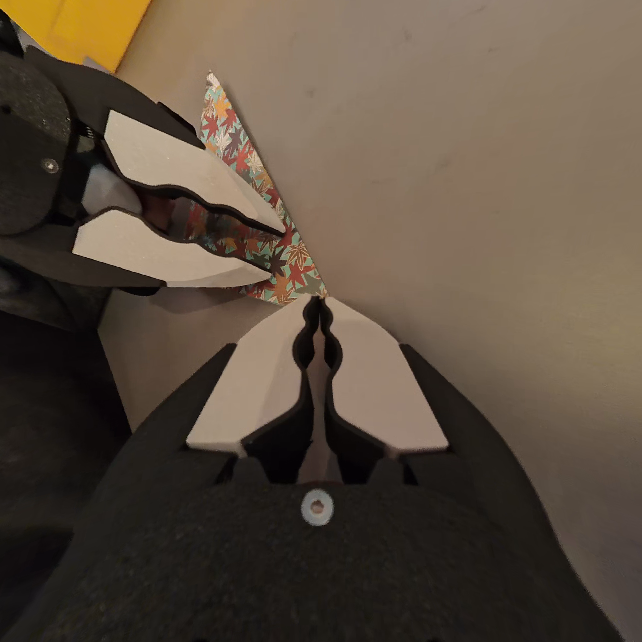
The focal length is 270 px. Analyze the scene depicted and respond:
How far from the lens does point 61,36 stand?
0.827 feet

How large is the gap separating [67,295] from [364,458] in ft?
0.92

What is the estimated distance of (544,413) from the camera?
102mm

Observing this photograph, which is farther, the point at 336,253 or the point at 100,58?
the point at 100,58

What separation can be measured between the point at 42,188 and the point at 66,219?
1.6cm

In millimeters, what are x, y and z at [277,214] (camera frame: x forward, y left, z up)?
(169, 27, 67)

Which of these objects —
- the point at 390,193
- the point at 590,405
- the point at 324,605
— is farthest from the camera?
the point at 390,193

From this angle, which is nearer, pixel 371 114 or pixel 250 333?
pixel 250 333

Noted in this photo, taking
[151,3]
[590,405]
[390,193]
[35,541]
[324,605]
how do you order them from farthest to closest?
[151,3] → [35,541] → [390,193] → [590,405] → [324,605]

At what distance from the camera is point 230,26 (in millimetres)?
207

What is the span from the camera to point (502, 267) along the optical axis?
0.11 m

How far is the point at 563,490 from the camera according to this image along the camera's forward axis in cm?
9.7

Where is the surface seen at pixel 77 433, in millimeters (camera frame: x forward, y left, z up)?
(208, 188, -87)

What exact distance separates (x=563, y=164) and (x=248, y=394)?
0.14m

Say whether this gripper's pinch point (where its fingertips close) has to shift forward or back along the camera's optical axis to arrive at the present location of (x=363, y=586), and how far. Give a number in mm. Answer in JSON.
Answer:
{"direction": "back", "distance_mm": 102}

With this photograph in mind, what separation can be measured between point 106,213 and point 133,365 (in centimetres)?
15.0

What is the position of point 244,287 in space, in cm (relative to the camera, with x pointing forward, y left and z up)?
(17.8, 5.0, 2.2)

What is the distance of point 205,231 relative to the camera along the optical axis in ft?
0.66

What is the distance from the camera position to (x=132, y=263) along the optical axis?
13.3cm

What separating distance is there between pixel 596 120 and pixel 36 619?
198mm

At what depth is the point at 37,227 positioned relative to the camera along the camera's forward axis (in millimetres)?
120

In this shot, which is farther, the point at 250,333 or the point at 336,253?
the point at 336,253

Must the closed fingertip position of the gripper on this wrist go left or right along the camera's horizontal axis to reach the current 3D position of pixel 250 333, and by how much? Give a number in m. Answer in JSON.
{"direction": "left", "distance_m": 0.025}

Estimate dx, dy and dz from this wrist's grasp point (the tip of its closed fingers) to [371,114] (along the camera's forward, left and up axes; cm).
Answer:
(0.3, -2.8, 10.1)

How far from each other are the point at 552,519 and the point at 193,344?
212 mm

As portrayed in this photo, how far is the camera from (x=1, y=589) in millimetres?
148

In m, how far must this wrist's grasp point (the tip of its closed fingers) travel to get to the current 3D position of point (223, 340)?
0.08
